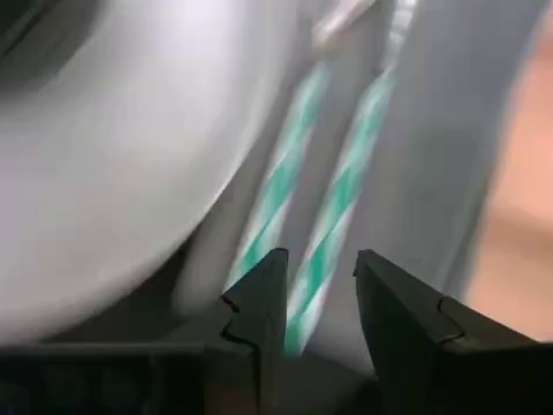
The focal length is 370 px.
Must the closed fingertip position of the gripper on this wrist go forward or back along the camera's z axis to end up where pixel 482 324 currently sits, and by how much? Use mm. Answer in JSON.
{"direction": "back", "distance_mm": 45}

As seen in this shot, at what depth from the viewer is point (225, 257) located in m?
0.163

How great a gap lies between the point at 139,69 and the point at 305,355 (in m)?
0.155

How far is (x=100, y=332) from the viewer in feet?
0.589

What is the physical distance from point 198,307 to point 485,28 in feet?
0.575

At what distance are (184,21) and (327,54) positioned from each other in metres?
0.064

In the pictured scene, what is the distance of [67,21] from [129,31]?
0.086 feet

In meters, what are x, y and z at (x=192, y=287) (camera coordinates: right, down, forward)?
(-0.036, 0.035, 0.165)

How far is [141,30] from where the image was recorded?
0.164 m

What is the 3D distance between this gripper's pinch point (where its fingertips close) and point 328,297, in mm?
64

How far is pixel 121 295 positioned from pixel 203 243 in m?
0.044

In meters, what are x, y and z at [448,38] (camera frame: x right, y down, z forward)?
(0.075, -0.074, 0.158)

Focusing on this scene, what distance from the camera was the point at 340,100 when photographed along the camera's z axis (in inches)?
6.37

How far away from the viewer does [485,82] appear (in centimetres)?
15.6

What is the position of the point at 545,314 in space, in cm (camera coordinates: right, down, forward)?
(14.4, 5.7, 19.2)

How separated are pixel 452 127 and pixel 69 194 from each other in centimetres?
17.1

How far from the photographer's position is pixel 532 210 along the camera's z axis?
186 millimetres

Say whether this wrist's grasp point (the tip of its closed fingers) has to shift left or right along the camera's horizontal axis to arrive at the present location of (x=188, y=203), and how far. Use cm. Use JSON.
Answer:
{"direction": "left", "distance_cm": 5.1}

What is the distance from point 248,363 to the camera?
1.97 inches

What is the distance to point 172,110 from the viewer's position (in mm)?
167

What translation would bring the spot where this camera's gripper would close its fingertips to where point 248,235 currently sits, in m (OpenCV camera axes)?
(-0.028, -0.006, 0.053)

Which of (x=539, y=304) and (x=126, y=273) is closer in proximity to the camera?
(x=126, y=273)

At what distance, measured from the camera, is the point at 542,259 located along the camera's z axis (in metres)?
0.189

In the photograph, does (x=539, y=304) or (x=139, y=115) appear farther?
(x=539, y=304)

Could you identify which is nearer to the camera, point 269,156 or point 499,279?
point 269,156
